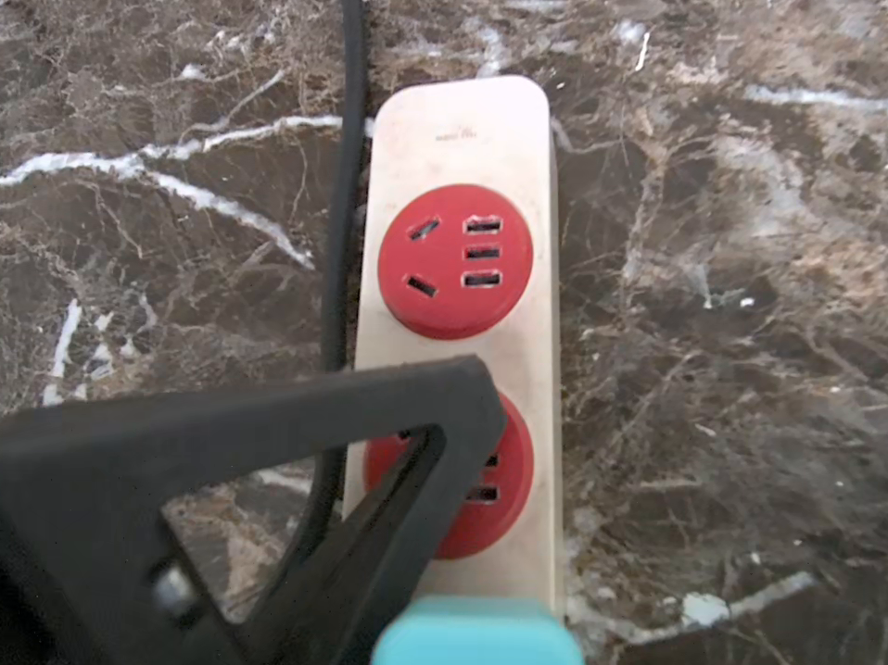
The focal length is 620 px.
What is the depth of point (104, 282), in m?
0.214
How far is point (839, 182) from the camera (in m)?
0.158
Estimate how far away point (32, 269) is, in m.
0.224
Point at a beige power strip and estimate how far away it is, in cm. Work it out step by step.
Position in the image: (468, 132)
Edge pixels: (355, 349), (558, 345)
Size in pixels = √((558 - 355)² + (349 - 345)²) = 203 px
Actual size ≈ 4.7 cm
Depth = focal length × actual size / size in pixels = 620 × 4.7 / 203 = 14.4 cm
